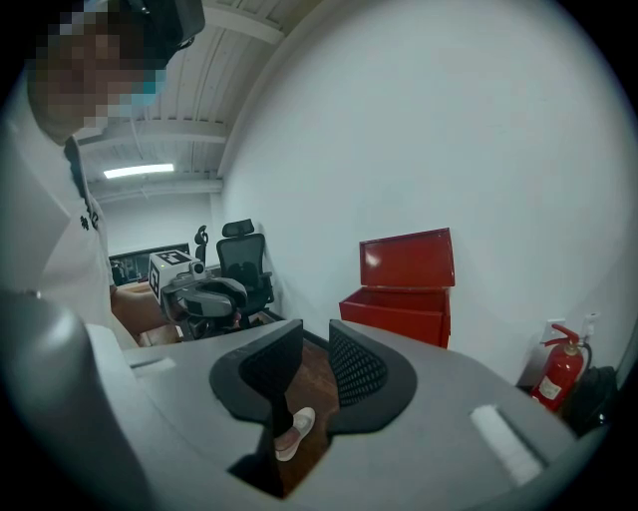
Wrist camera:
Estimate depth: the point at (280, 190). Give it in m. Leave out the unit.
1.24
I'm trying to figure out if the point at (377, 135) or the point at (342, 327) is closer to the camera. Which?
point at (342, 327)
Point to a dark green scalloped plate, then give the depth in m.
Not in frame.
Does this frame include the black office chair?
Yes.
